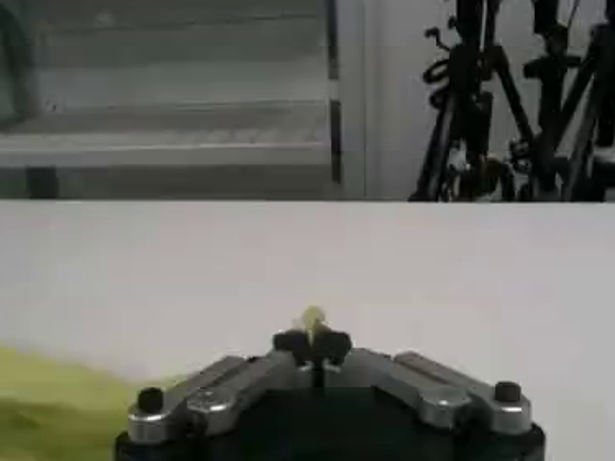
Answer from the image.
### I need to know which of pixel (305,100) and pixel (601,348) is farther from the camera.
Pixel (305,100).

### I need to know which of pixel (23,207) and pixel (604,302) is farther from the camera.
Pixel (23,207).

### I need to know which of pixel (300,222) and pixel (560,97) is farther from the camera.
Pixel (560,97).

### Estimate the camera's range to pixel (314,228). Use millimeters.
Roughly 529 millimetres.

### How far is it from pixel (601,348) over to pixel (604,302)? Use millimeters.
Roughly 57 millimetres.

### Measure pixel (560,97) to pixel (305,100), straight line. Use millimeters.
Roughly 576 millimetres.

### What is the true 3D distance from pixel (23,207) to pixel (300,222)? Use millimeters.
Roughly 345 millimetres.

